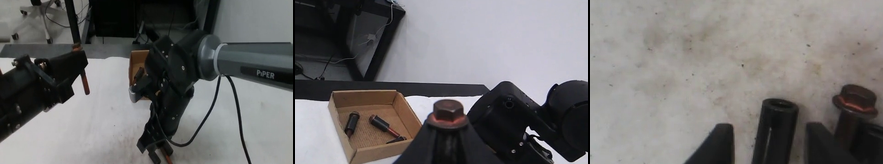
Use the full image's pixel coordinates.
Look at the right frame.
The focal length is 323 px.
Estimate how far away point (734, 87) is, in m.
0.163
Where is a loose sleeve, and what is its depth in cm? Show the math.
Position in the image: (775, 137)
Edges: (756, 134), (791, 141)
Size in the image = √((791 - 756)² + (141 - 134)²) = 36 px
Real size ≈ 1.7 cm
Distance from the camera = focal length · real size / size in the image = 323 · 1.7 / 36 = 15.3 cm
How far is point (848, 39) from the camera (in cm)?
15.1
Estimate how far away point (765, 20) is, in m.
0.156
